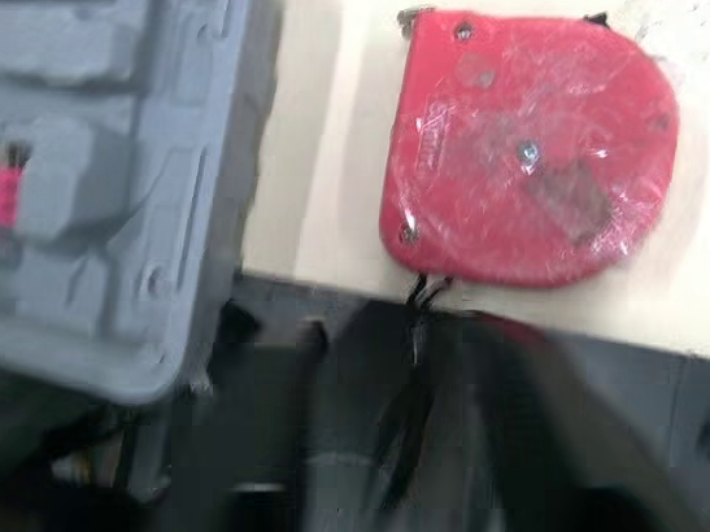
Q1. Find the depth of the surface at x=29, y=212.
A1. 13.8 cm

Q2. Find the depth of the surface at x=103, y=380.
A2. 12.6 cm

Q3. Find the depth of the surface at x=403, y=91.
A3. 11.9 cm

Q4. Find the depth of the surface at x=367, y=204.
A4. 13.3 cm

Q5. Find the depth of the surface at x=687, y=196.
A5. 11.7 cm

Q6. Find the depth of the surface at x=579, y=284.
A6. 12.2 cm

